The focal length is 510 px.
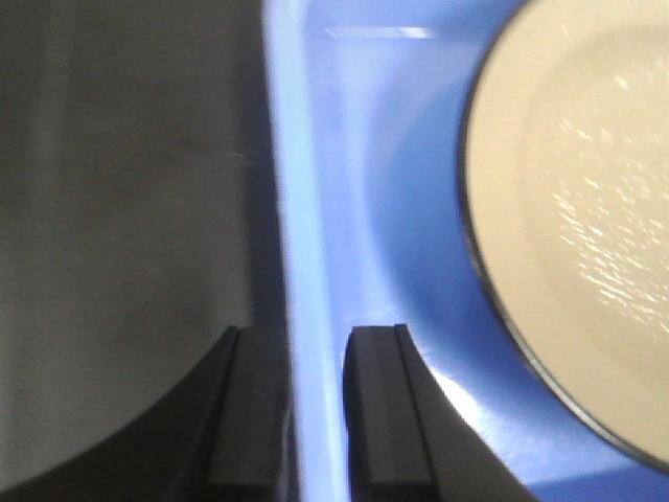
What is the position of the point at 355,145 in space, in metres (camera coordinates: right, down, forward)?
(0.017, -0.040, 0.250)

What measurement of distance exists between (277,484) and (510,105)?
7.53 inches

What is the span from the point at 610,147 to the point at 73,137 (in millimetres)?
245

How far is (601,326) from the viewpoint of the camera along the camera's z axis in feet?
0.718

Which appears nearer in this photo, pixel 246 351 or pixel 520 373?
pixel 246 351

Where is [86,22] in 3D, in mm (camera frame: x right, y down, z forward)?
(-110, -97, 242)

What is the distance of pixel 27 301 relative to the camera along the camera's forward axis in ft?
0.705

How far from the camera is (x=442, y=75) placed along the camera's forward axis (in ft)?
0.862

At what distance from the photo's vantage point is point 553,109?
0.751 ft

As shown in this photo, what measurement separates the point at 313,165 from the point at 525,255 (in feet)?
0.311

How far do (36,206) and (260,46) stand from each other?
127mm

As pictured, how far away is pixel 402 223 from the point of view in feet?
0.809

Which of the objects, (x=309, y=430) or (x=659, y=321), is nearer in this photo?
(x=309, y=430)

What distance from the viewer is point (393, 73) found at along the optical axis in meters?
0.259

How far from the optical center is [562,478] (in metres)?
0.234

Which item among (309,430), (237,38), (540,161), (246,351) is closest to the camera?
(246,351)

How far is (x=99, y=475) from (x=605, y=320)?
218 mm

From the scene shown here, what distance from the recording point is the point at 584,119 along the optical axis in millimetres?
237

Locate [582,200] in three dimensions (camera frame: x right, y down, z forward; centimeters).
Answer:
(11.8, -1.3, 23.4)

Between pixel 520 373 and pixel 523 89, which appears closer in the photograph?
pixel 523 89

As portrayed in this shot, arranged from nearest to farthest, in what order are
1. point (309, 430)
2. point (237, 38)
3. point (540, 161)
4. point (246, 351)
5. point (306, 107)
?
1. point (246, 351)
2. point (309, 430)
3. point (306, 107)
4. point (540, 161)
5. point (237, 38)

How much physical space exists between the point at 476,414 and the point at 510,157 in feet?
0.381

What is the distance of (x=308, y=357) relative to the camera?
0.188 metres
